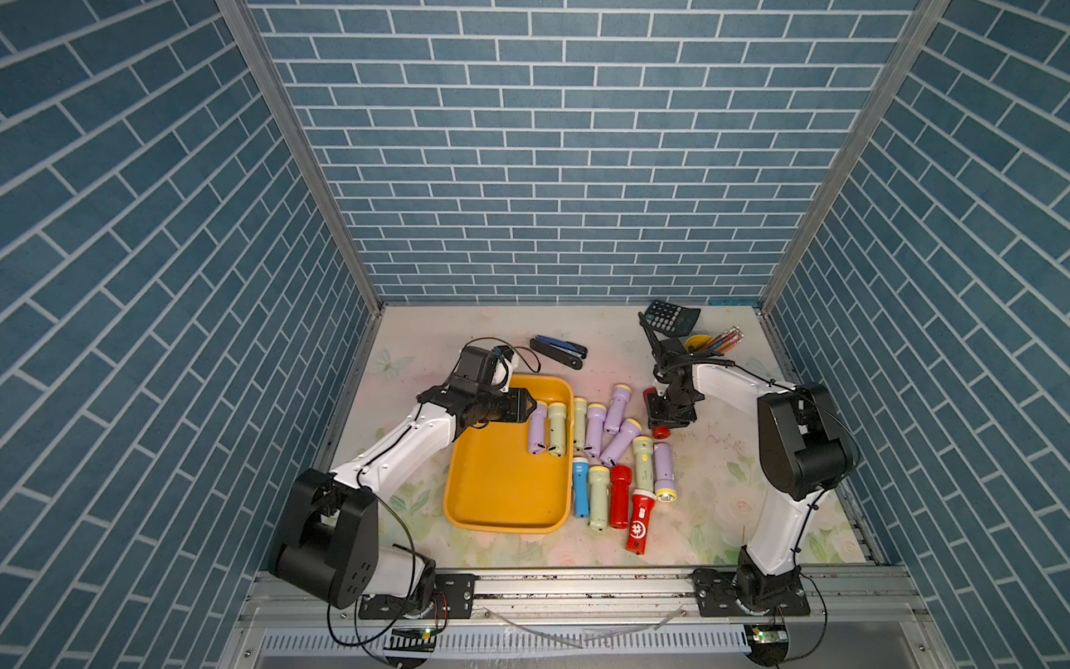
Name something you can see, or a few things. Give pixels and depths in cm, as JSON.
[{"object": "green flashlight", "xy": [598, 476], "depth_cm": 85.5}, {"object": "blue flashlight", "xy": [582, 465], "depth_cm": 88.1}, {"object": "red flashlight lower plain", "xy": [619, 486], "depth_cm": 86.0}, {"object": "black and blue stapler", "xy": [570, 354], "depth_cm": 110.1}, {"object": "red flashlight white logo", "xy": [642, 505], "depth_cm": 83.1}]
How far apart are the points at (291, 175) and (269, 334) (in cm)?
35.9
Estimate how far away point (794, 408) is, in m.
0.567
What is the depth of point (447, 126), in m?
0.887
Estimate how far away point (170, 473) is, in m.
0.603
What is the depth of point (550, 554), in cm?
80.2
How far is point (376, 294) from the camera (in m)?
1.248
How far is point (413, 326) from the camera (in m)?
1.199
